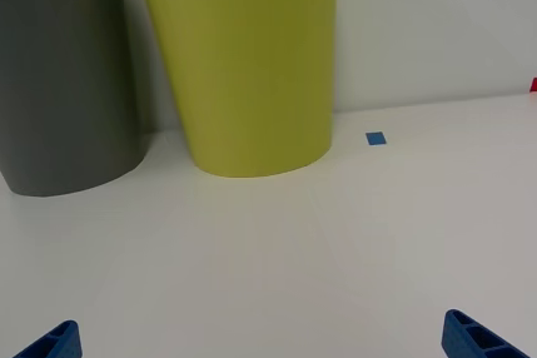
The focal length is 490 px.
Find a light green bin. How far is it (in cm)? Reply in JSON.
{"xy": [244, 44], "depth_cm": 42.5}
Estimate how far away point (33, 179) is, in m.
0.498
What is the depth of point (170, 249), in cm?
38.8
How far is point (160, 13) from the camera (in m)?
0.442
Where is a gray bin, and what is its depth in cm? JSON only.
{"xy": [51, 74], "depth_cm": 45.0}
